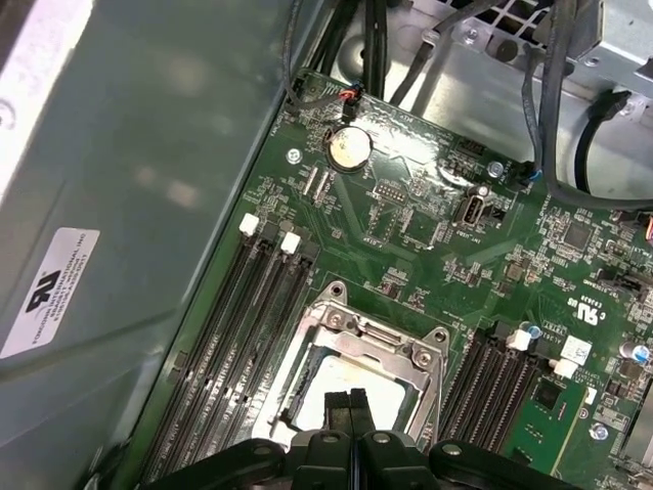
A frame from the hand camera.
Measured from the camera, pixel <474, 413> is 196 millimeters away.
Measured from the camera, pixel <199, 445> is 195 millimeters away.
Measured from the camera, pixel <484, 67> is 219 millimeters away.
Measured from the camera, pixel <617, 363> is 202 millimeters away.
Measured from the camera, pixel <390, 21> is 223 millimeters away.
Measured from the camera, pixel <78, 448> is 153 millimeters away.
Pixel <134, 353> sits 160 millimeters from the camera.
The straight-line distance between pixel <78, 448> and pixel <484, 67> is 260 millimeters.
